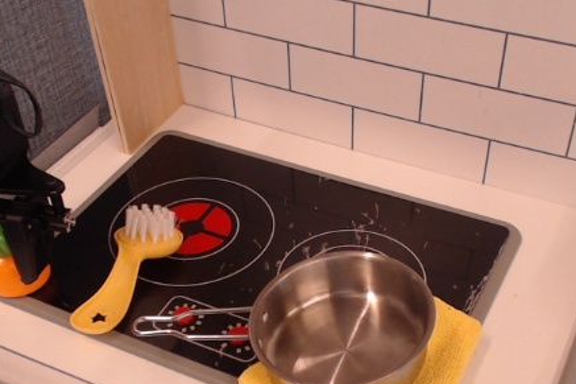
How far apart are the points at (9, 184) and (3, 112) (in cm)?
3.9
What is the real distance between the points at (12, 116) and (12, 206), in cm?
4.9
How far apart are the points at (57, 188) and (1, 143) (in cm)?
4.1
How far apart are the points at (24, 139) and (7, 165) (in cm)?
2.2
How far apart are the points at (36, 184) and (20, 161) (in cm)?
2.6
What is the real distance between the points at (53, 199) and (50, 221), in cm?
1.4
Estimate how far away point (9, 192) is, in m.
0.429
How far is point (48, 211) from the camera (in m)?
0.443
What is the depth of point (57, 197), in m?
0.435
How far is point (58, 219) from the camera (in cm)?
44.0
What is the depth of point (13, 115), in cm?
44.2
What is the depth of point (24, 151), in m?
0.455
